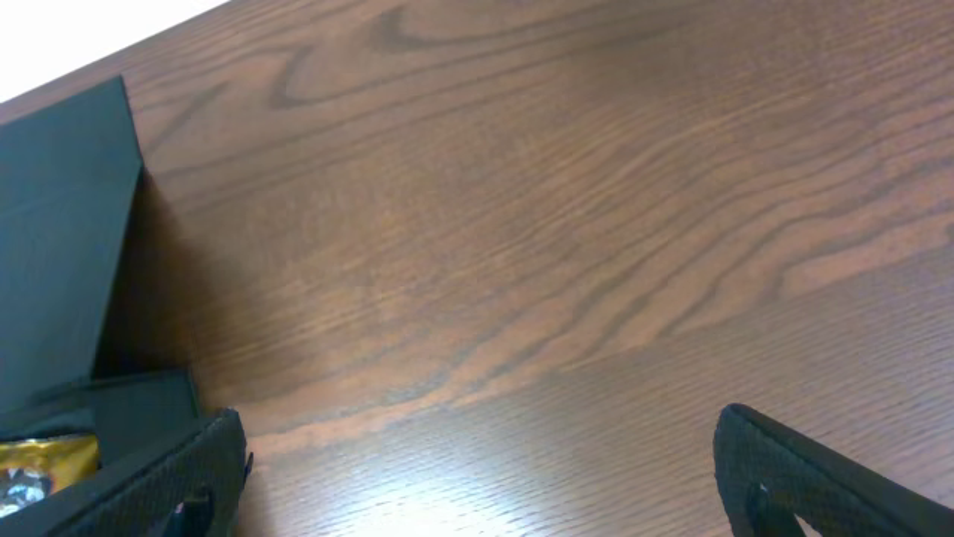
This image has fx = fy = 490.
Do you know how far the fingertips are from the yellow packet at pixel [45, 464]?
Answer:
0.395m
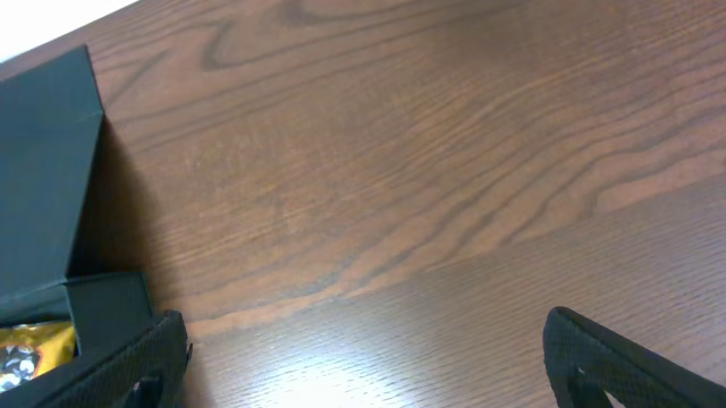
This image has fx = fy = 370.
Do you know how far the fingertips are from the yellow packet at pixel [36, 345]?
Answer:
0.391m
